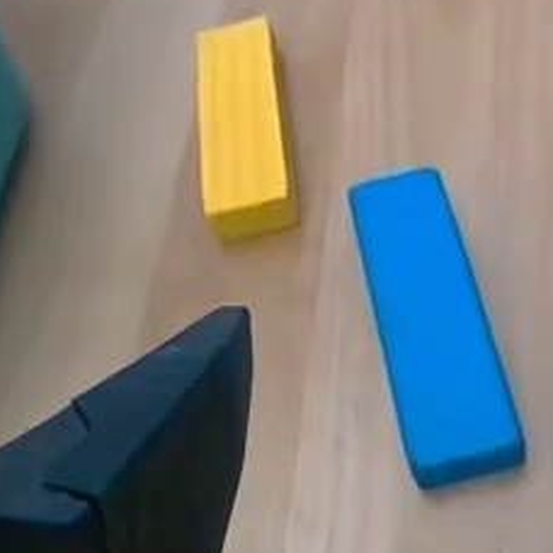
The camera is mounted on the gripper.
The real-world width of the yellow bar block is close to 2.5 cm.
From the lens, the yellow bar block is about 21.9 cm away.
